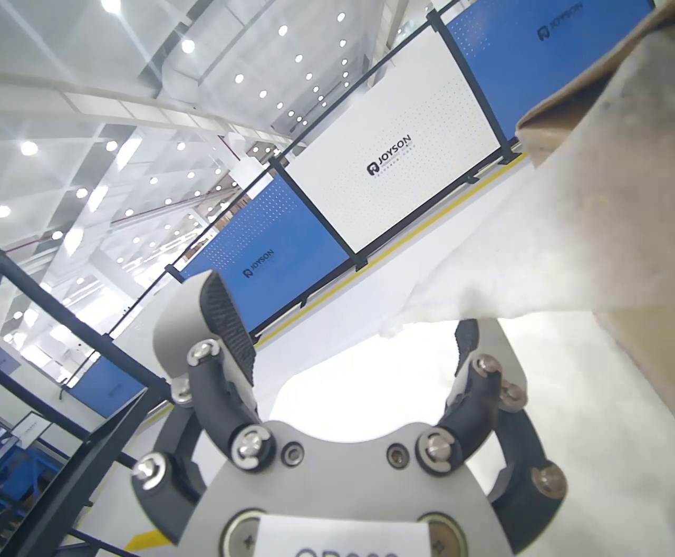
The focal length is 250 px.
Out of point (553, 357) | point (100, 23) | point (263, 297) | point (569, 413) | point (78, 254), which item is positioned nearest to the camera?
point (569, 413)

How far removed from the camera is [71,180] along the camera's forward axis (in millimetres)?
4452

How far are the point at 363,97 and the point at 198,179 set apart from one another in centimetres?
579.3

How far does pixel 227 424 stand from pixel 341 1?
8.796 metres

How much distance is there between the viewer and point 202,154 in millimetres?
5889

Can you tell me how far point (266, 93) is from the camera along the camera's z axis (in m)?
6.560

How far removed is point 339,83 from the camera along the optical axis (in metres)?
6.782

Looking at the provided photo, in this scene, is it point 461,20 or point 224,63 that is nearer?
point 461,20

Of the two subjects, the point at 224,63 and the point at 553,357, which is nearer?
the point at 553,357

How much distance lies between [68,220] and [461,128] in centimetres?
695.6

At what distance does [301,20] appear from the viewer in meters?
5.695

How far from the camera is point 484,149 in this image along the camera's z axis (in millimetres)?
1932

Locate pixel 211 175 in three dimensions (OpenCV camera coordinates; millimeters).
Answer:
(-3290, -2581, 6141)

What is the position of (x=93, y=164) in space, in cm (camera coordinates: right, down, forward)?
(-481.1, -218.9, 450.7)

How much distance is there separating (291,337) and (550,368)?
2.075 meters

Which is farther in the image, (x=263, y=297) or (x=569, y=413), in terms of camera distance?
(x=263, y=297)

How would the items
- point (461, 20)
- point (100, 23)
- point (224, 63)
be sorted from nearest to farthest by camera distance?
point (461, 20), point (100, 23), point (224, 63)

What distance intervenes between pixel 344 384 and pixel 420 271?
139.3 cm

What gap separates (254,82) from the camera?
6.354m

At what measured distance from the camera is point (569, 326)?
198 millimetres

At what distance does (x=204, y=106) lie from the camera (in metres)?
6.081

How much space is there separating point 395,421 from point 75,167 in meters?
6.907

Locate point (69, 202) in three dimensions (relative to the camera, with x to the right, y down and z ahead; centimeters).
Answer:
(-540.8, -149.8, 458.8)
